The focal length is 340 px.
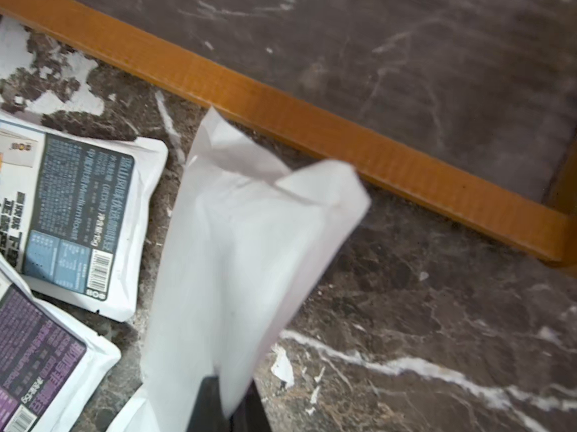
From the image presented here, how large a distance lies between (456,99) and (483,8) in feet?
0.15

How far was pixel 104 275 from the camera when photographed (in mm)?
174

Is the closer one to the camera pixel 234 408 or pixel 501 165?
pixel 234 408

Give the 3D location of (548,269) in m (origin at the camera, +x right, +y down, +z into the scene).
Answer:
(0.131, 0.026, 0.204)

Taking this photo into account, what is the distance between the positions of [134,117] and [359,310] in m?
0.16

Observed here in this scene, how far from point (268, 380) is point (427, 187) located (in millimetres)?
126

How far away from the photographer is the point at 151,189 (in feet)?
0.57

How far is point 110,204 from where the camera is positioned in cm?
17.1

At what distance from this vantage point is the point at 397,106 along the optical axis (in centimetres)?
19.3

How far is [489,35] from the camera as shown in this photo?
0.643ft

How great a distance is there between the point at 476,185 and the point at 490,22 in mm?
85

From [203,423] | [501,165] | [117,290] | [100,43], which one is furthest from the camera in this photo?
[501,165]

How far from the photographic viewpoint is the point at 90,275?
173 millimetres

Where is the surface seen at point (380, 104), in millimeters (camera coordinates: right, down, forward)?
(47, -56, 192)

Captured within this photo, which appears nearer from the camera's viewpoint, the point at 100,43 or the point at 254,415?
the point at 254,415

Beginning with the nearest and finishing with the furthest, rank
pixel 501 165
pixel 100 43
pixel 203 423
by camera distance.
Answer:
pixel 203 423
pixel 100 43
pixel 501 165

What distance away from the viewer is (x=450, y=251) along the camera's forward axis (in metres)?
0.20

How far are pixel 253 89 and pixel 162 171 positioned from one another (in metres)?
0.06

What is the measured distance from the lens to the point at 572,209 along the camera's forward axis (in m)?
0.19

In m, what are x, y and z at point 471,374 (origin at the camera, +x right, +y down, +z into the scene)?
(0.093, 0.078, 0.201)

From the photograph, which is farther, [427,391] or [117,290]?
[427,391]

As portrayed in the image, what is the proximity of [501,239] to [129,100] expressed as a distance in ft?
0.67

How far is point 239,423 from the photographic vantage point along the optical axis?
7.6cm
